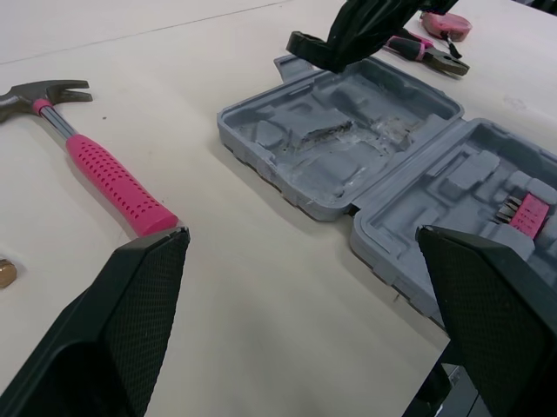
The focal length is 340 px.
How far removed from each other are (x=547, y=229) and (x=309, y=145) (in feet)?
0.568

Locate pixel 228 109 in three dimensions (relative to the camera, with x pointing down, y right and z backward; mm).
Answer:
(-75, -34, -262)

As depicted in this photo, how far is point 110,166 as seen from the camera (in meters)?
0.228

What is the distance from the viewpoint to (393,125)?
30.1 centimetres

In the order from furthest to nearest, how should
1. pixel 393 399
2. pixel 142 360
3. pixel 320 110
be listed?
pixel 320 110, pixel 393 399, pixel 142 360

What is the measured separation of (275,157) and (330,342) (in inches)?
5.35

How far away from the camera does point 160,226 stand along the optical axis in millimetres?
204

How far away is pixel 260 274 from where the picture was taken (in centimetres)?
20.3

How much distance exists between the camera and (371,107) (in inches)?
12.34

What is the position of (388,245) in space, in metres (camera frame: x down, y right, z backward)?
(0.022, 0.066, -0.196)

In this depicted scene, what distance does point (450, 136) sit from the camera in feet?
0.920

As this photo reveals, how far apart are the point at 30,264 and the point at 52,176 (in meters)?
0.070

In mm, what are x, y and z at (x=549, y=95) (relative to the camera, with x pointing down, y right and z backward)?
(-134, 331, -403)

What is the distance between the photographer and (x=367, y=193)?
229 mm

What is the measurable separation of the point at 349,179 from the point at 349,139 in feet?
0.162

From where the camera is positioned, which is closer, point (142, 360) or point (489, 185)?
point (142, 360)

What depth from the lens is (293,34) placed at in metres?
0.219

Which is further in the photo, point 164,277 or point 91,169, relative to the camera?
point 91,169

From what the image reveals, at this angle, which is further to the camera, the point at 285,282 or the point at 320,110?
the point at 320,110

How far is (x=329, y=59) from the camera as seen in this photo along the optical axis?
21.6cm

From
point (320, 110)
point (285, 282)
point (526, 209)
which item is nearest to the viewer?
point (285, 282)

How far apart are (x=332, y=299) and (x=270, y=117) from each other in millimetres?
158

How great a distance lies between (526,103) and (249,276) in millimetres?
385
